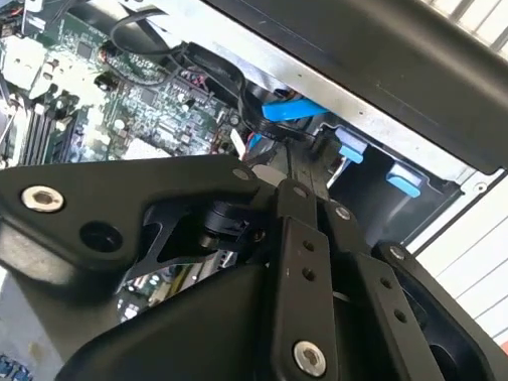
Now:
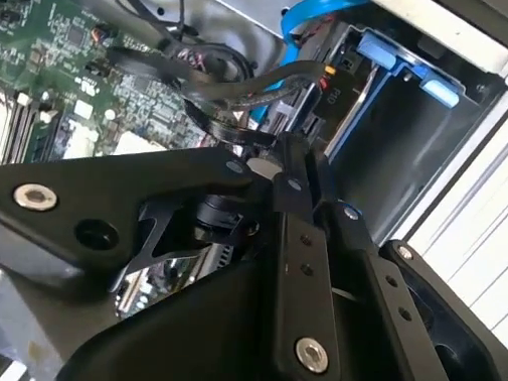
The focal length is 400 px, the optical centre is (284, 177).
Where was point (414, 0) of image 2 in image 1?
[378, 119]
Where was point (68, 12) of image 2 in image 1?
[77, 28]
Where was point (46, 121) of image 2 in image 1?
[62, 129]
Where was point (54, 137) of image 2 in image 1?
[70, 139]
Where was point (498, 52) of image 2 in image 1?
[454, 166]
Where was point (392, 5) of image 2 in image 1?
[356, 122]
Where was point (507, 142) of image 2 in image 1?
hidden
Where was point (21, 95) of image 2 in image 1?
[37, 105]
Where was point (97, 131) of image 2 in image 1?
[108, 136]
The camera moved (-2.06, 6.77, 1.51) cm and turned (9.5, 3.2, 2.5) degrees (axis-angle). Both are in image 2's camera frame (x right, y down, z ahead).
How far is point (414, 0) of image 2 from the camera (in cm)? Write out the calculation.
Match in image 1: (378, 119)
Lens distortion: small
Without the rotation = (378, 119) rotated by (-9.5, -3.2, -2.5) degrees = (353, 183)
Disparity in y = 183 - 0 = 183 px
Pixels from centre = 183 - 177 = 6 px
Depth = (focal length * move down - pixels from centre * move ahead) / disparity = (400 * 6.77 - 6 * 1.51) / 183 = (2708 - 9.06) / 183 = 2698.94 / 183 = 14.7 cm
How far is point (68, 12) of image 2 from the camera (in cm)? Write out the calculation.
Match in image 1: (77, 28)
Lens distortion: small
Without the rotation = (77, 28) rotated by (-9.5, -3.2, -2.5) degrees = (53, 106)
Disparity in y = 106 - 12 = 94 px
Pixels from centre = 106 - 177 = -71 px
Depth = (focal length * move down - pixels from centre * move ahead) / disparity = (400 * 6.77 - (-71) * 1.51) / 94 = (2708 - (-107.21)) / 94 = 2815.21 / 94 = 29.9 cm
